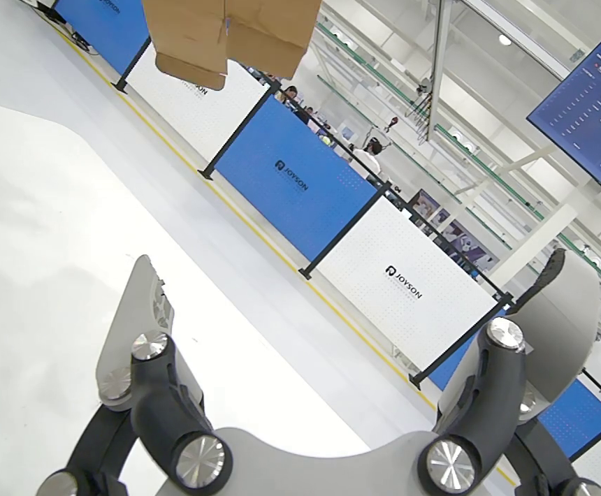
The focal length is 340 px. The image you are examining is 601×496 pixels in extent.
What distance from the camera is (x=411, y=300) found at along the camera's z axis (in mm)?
2881

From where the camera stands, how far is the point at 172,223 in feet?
7.254

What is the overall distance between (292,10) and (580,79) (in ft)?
10.207

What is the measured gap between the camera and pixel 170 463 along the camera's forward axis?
67 mm

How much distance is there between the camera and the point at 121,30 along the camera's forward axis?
120.57 inches

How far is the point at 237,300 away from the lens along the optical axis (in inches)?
80.36

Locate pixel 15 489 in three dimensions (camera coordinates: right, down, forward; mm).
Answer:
(-214, 181, 265)

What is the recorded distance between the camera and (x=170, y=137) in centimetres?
328.3

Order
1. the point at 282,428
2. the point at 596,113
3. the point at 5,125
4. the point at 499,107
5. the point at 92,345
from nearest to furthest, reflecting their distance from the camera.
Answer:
the point at 92,345 < the point at 282,428 < the point at 5,125 < the point at 596,113 < the point at 499,107

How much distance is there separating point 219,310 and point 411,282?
2.489 m

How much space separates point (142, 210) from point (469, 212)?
4.695m

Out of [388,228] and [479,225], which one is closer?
[388,228]

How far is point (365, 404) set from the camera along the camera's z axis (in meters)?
2.087

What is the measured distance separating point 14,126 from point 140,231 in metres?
0.273

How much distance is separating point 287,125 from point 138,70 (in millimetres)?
1574

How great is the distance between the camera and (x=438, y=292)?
280.8 centimetres

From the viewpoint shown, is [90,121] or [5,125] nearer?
[5,125]

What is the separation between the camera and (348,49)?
4.755 meters

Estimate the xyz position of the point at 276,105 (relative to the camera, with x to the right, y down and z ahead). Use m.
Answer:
(-0.258, -1.286, 3.022)

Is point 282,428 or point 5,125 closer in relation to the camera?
point 282,428

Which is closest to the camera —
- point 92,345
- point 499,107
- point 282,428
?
point 92,345

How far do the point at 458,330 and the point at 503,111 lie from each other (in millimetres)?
3362

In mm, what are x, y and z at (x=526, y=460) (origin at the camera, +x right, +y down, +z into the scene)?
(53, 52, 75)
